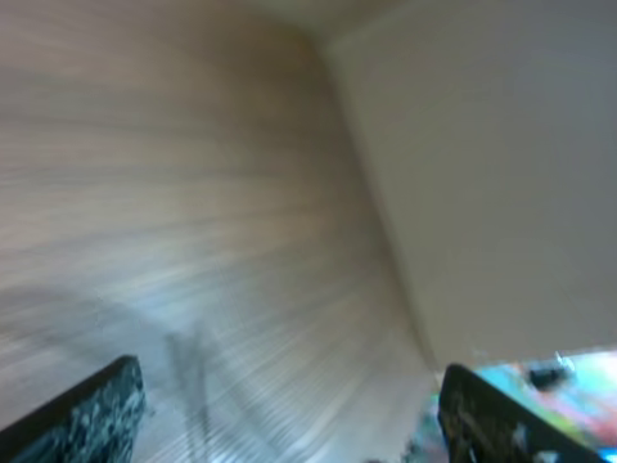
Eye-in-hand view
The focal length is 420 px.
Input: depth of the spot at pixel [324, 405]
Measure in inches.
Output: I'd say 21.4 inches.
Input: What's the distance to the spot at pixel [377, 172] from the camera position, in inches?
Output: About 36.3 inches from the camera.
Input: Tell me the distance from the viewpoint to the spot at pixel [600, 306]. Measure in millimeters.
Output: Somewhere near 761 millimeters.
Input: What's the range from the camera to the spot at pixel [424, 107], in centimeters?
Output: It's roughly 85.5 centimeters from the lens.
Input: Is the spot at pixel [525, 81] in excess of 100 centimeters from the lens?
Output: No
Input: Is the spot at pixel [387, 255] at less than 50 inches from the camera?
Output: Yes
